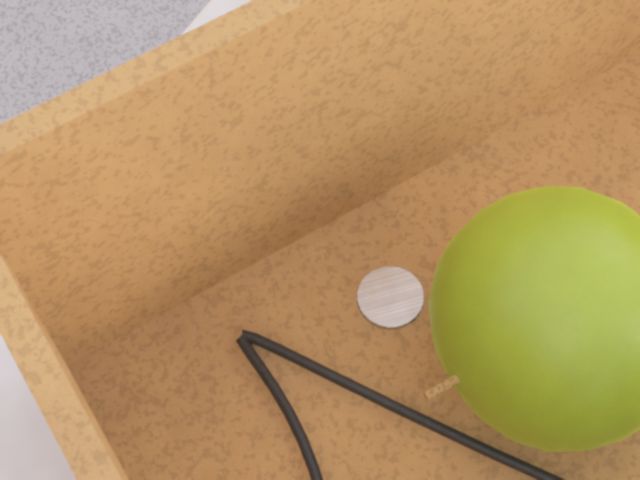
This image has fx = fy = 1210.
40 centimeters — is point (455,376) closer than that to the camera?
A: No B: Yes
B
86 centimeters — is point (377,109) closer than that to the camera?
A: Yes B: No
A
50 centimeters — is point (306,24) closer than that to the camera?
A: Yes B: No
A
